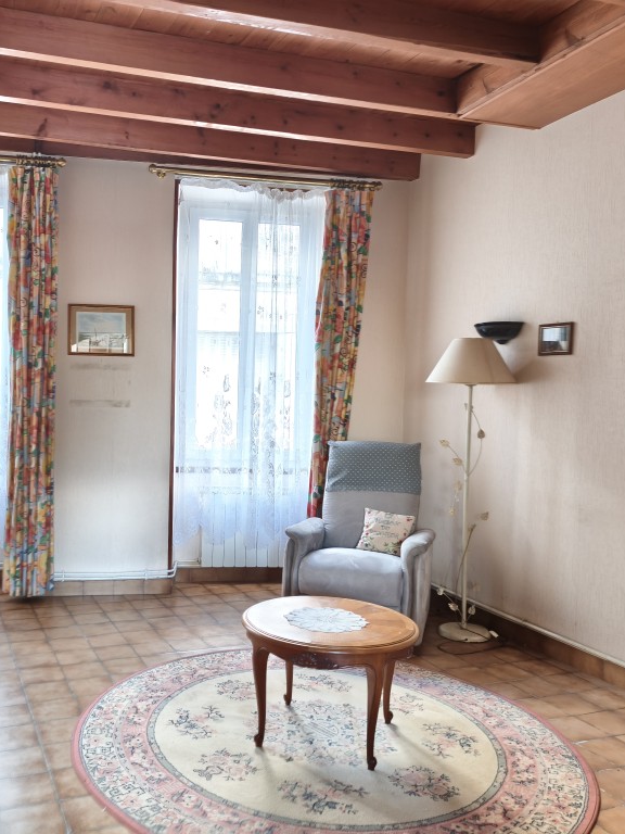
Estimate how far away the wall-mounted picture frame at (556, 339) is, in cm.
406.4
